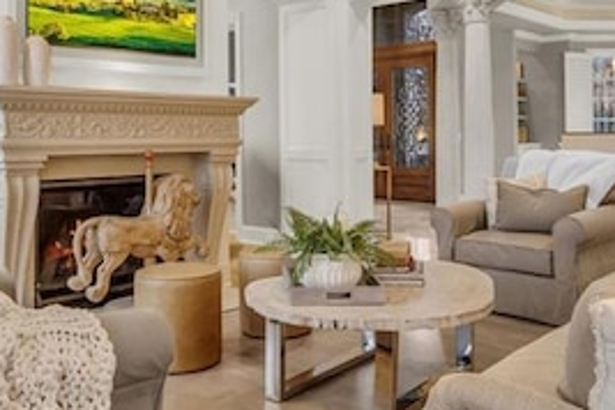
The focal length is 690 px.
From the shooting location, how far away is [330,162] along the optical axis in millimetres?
5804

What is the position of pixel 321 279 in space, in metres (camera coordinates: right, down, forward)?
(0.05, 0.27, 2.60)

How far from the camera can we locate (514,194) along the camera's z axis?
420 centimetres

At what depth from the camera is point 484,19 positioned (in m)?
6.43

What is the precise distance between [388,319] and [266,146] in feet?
14.2

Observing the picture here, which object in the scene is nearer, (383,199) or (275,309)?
(275,309)

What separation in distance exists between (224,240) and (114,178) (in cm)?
88

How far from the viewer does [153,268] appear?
3200mm

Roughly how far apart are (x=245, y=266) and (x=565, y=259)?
169 centimetres

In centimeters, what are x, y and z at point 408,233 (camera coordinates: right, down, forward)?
(110, 29, 751)

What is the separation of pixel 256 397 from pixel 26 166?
1715 mm

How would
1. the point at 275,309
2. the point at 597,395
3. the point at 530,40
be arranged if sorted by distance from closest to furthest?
the point at 597,395, the point at 275,309, the point at 530,40

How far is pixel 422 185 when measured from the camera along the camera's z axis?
10462mm

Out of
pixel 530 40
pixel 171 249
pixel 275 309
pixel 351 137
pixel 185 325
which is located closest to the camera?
pixel 275 309

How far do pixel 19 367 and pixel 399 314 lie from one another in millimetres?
1262

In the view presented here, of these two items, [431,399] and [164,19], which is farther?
[164,19]

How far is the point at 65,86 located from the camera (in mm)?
3849

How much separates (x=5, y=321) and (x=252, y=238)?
5.19 meters

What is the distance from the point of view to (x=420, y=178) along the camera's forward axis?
34.4ft

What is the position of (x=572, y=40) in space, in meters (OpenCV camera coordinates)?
(3.92, -2.45, 9.94)

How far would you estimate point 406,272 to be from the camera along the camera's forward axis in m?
2.82

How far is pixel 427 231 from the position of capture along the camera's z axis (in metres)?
7.58
